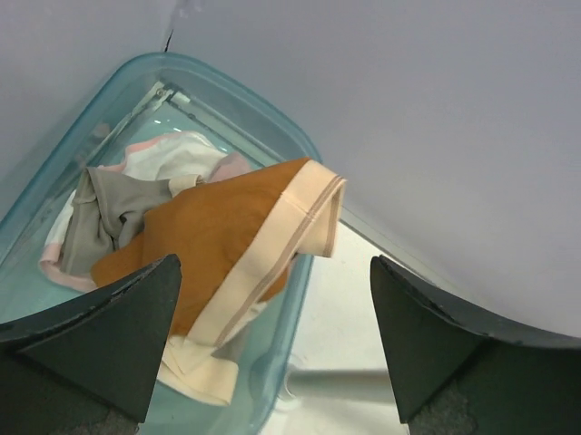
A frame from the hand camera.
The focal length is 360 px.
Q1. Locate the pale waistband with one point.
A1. (265, 252)

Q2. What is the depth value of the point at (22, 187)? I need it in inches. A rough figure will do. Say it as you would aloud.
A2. Eleven inches.

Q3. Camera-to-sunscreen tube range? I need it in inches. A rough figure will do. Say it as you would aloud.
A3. Not in frame.

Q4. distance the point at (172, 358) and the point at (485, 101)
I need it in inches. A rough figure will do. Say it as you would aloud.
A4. Fifteen inches.

